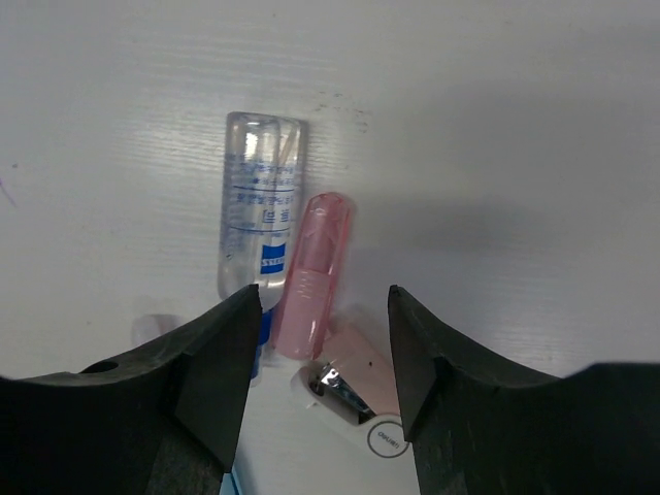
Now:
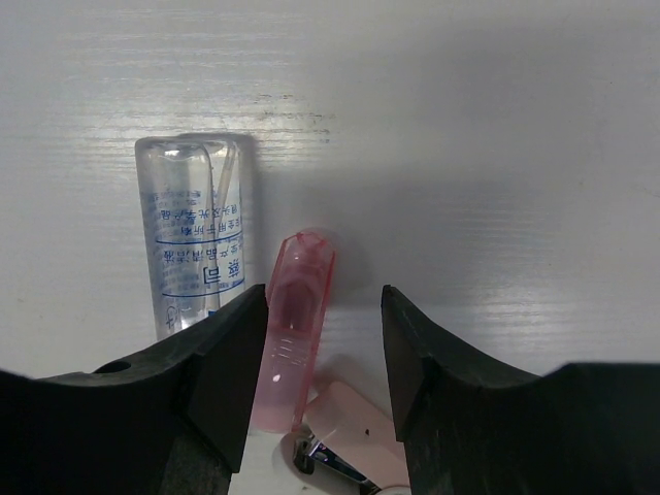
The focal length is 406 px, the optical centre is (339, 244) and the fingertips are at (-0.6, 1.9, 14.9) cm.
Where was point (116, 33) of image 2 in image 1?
[219, 38]
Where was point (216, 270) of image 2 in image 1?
[272, 214]
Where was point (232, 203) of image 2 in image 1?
[290, 166]
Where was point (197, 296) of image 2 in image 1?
[256, 231]
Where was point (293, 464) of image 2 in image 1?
[308, 385]
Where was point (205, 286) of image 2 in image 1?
[263, 224]
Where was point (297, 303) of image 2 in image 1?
[319, 248]
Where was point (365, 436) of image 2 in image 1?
[368, 367]
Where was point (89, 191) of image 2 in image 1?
[183, 148]
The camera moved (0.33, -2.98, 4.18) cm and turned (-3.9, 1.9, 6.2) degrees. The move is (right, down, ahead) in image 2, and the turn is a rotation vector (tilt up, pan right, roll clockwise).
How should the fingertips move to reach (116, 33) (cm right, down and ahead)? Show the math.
Match in image 1: (219, 38)
Lens distortion: small
With the camera's turn undone = (219, 38) rotated by (3.9, -1.9, -6.2) degrees = (175, 15)
Shift in x = 175 - 116 = 59 px
Pixels from centre = 175 - 339 = -164 px
Depth = (focal length · move right - pixels from centre · move ahead) / shift = (406 · 0.33 - (-164) · 4.18) / 59 = (133.98 - (-685.52)) / 59 = 819.5 / 59 = 13.9 cm
Right of the camera ≈ -7.8 cm
Down from the camera ≈ -7.3 cm
From the fingertips = (right, down, depth) - fingertips = (-7.8, -7.3, 13.9) - (-0.6, 1.9, 14.9) = (-7.2, -9.2, -1.0) cm
Between the fingers? no
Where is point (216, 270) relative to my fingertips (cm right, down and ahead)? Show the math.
Match in image 1: (272, 214)
Lens distortion: small
With the camera's turn undone = (272, 214) rotated by (3.9, -1.9, -6.2) degrees = (253, 194)
Shift in y = 194 - 270 = -76 px
Pixels from centre = 194 - 244 = -50 px
Depth = (focal length · move down - pixels from centre · move ahead) / shift = (406 · (-2.98) - (-50) · 4.18) / (-76) = (-1209.88 - (-209)) / (-76) = -1000.88 / (-76) = 13.2 cm
Right of the camera = (x - centre x) · depth / focal length = (216 - 339) · 13.2 / 406 = -4.0 cm
Down from the camera = (y - centre y) · depth / focal length = (270 - 244) · 13.2 / 406 = 0.8 cm
From the fingertips = (right, down, depth) - fingertips = (-4.0, 0.8, 13.2) - (-0.6, 1.9, 14.9) = (-3.4, -1.1, -1.7) cm
Between the fingers? no
